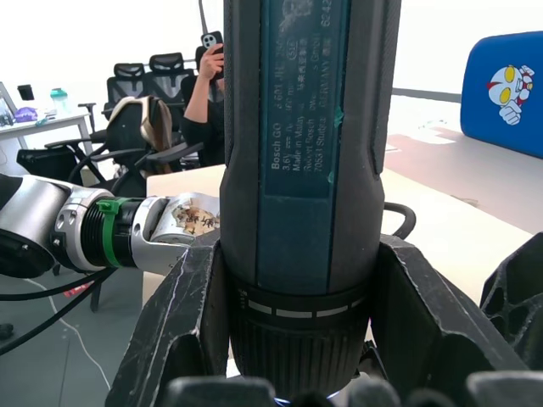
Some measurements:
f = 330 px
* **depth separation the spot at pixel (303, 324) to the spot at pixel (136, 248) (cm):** 16.5
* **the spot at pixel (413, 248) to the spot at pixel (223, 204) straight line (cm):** 4.4
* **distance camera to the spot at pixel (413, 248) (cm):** 7.6
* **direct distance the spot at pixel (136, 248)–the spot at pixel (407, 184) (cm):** 39.0
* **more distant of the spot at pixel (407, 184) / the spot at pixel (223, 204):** spot at pixel (407, 184)
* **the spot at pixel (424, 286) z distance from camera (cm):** 6.4
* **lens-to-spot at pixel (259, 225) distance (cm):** 6.8
